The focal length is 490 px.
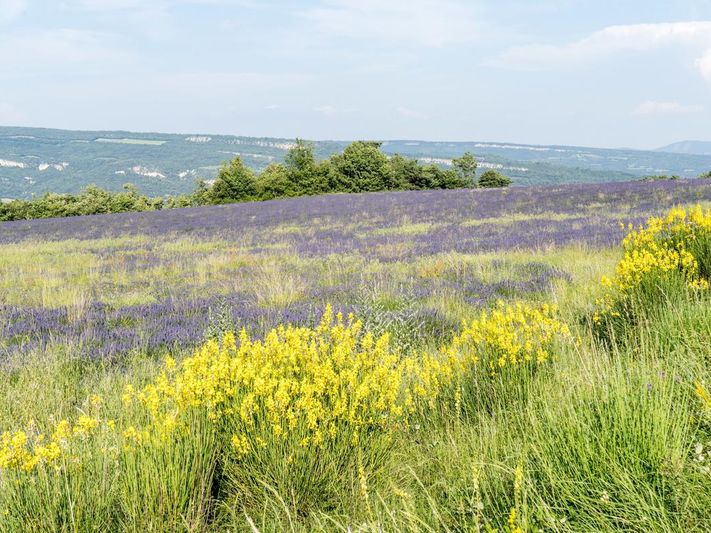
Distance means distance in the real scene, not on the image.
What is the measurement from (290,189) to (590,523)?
2166 inches

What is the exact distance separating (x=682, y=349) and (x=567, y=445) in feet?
5.63

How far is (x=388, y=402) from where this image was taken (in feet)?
9.96

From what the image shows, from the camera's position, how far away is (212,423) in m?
2.64

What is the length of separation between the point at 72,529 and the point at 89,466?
338 millimetres

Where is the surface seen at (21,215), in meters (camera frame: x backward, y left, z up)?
(-51.46, 34.50, 5.28)

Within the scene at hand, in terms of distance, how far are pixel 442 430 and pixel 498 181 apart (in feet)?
218

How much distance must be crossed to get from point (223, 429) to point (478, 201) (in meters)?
24.5

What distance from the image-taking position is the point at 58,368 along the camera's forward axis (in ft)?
15.5

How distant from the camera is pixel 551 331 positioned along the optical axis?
377 centimetres

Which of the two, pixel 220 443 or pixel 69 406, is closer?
pixel 220 443

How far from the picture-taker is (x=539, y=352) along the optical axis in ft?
11.0

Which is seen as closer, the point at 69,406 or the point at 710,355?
the point at 710,355

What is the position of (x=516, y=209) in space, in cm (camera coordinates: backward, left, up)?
(-2174, -714, 254)

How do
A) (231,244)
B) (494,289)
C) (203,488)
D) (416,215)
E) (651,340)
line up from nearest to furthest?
(203,488)
(651,340)
(494,289)
(231,244)
(416,215)

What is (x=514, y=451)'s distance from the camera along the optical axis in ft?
7.85

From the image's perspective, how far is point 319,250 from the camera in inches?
547

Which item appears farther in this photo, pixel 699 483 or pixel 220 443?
pixel 220 443

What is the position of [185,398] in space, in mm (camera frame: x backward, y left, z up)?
(-2701, 927, -719)

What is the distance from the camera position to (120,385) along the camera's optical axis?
13.9 feet

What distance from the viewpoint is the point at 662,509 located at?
1.70m

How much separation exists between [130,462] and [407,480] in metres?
1.37

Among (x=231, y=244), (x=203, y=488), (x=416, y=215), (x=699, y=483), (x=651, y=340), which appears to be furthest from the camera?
(x=416, y=215)
